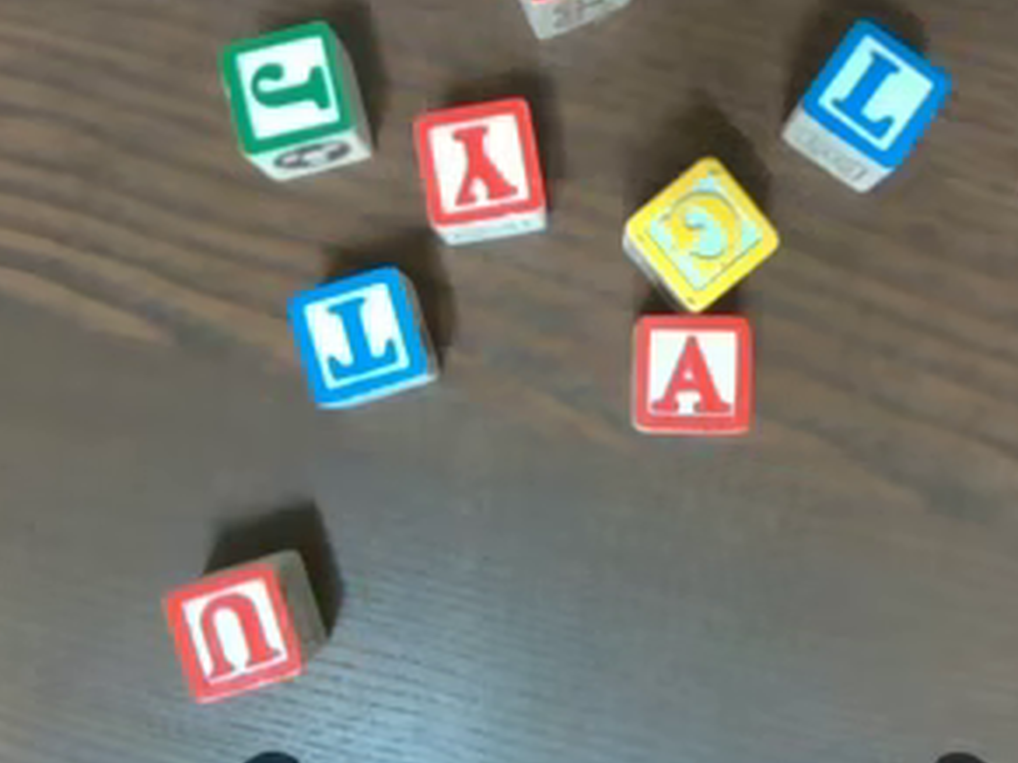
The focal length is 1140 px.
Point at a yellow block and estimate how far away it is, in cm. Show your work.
Pixel: (701, 236)
Opposite edges: (650, 279), (748, 194)
Apparent span = √((748 - 650)² + (279 - 194)²) = 130 px
True span ≈ 3.4 cm
Depth = focal length · true span / apparent span = 1140 · 3.4 / 130 = 29.8 cm
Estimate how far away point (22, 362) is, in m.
0.323
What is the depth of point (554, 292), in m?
0.326
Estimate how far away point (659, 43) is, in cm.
32.6
